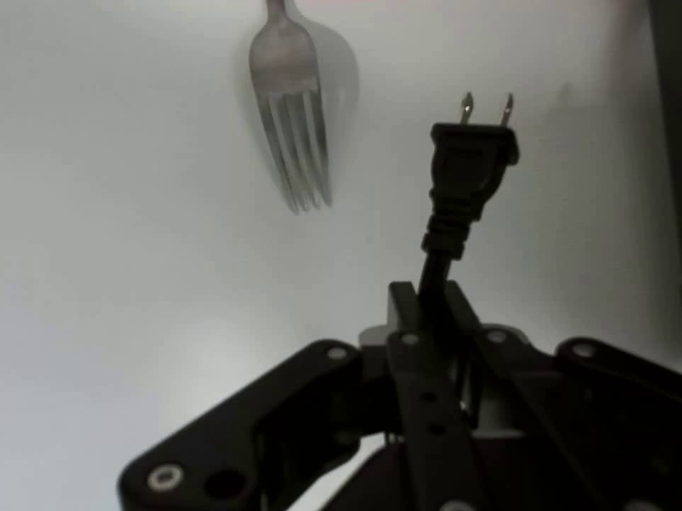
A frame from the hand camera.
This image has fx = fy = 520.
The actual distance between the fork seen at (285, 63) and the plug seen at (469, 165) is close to 9.2 cm.
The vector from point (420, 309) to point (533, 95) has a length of 12.6 cm.
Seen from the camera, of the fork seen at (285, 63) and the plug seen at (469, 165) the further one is the fork.
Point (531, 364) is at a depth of 11.6 cm.
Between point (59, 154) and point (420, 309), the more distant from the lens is point (59, 154).
